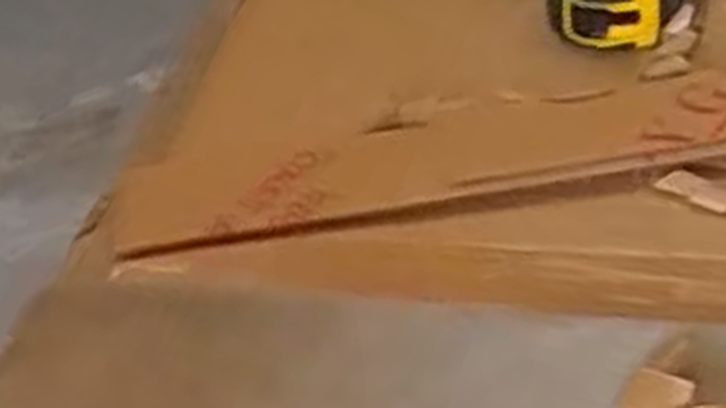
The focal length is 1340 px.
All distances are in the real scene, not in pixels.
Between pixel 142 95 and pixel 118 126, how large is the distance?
0.07 metres

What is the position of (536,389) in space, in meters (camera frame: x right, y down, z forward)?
(0.058, 0.062, 0.454)

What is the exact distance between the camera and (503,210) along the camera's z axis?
53.5cm

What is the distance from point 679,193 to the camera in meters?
0.53

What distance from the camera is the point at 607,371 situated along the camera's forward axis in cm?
45.1

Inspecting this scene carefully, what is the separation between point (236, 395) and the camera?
1.515 ft

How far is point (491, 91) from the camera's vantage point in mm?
590

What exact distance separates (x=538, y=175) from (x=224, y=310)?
0.14 metres

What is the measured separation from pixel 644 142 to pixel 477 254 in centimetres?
9.3

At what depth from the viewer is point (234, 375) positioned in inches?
18.41

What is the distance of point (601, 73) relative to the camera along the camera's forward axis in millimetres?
601

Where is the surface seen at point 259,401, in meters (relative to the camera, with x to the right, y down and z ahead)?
(-0.035, 0.067, 0.459)

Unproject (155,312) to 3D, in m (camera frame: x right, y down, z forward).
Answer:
(-0.075, 0.039, 0.488)

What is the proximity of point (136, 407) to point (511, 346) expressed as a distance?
5.13 inches

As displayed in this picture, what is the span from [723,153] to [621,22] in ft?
0.31

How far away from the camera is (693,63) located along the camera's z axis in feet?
1.93

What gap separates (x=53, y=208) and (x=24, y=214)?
4.5 centimetres

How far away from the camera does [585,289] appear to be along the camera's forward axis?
1.641 ft
